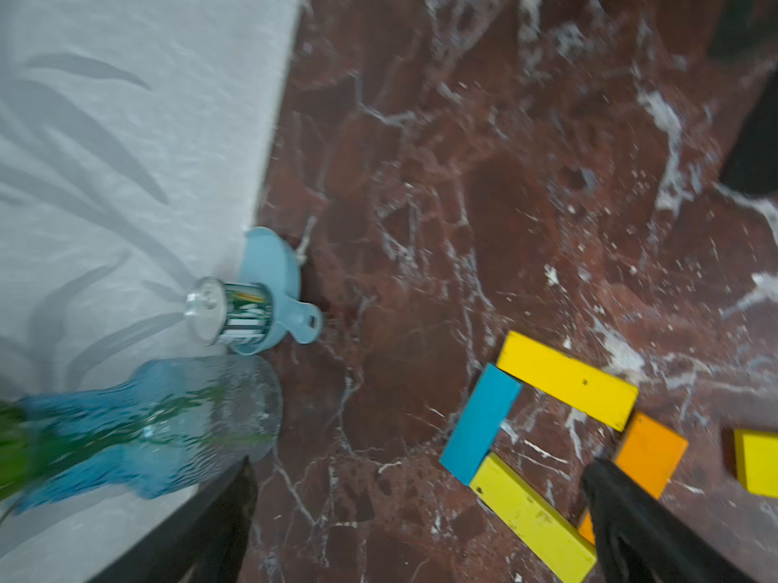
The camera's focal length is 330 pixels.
the orange block lateral offset from jaws (cm; use signs: + is right): 15
camera range to the orange block (cm): 21
